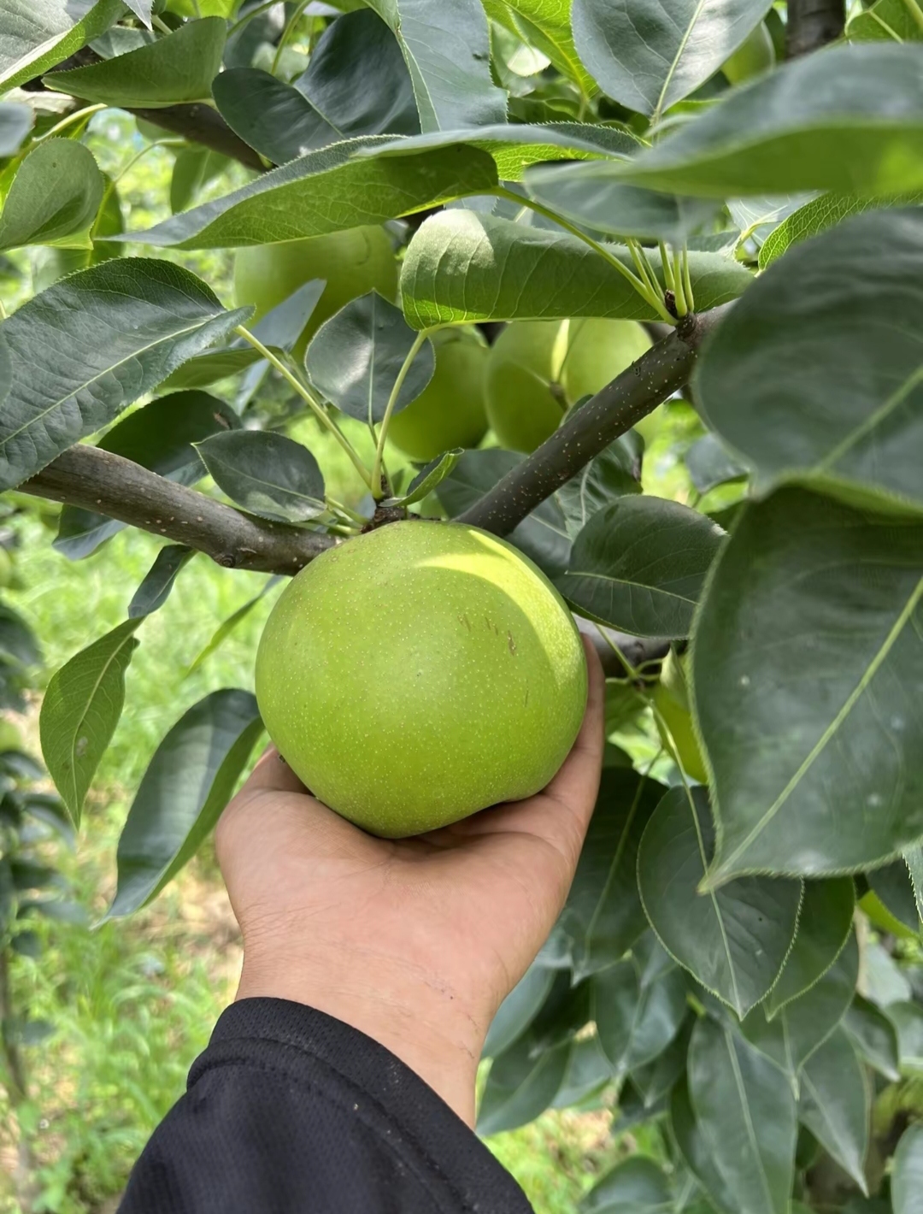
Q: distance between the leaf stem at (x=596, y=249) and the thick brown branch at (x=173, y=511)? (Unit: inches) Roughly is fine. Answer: Somewhere around 5 in.
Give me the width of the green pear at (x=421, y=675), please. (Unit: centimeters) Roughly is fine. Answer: Approximately 9 cm.
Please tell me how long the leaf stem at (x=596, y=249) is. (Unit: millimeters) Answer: Looks like 55 mm.
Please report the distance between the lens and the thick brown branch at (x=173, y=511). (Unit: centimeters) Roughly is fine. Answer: The depth is 40 cm.
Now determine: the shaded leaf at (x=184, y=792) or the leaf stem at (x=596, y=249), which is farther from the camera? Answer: The farther one is the shaded leaf.
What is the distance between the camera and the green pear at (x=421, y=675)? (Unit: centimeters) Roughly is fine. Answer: The camera is 39 cm from the green pear at (x=421, y=675).
